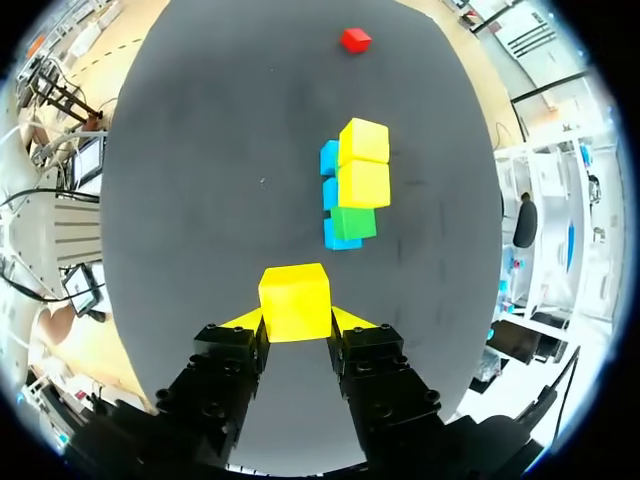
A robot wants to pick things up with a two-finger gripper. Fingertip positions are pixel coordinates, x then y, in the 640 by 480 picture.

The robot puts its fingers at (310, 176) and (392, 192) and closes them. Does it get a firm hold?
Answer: Yes

